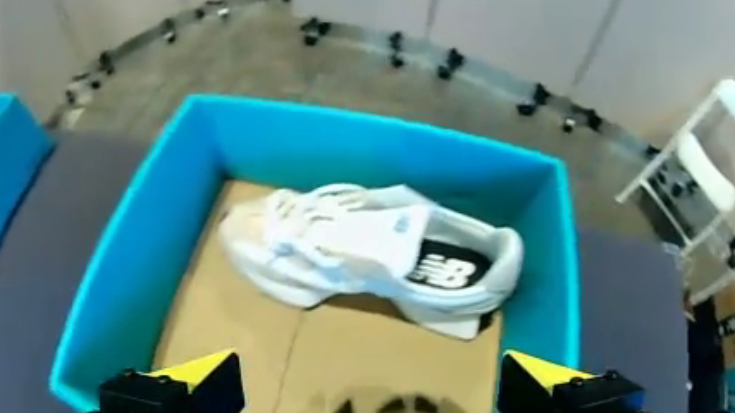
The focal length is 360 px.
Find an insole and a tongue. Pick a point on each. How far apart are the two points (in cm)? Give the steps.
Insole: at (444, 265), depth ≈ 34.3 cm
Tongue: at (388, 236), depth ≈ 27.6 cm
Difference across the image ≈ 6.5 cm
Depth difference = 34.3 - 27.6 = 6.7 cm
Straight-line distance = sqrt(difference across the image^2 + depth difference^2) = sqrt(6.5^2 + 6.7^2) = 9.3 cm
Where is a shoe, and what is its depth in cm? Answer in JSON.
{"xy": [338, 240], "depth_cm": 28.8}
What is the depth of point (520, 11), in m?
1.40
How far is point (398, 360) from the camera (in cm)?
33.9
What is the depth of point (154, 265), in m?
0.31
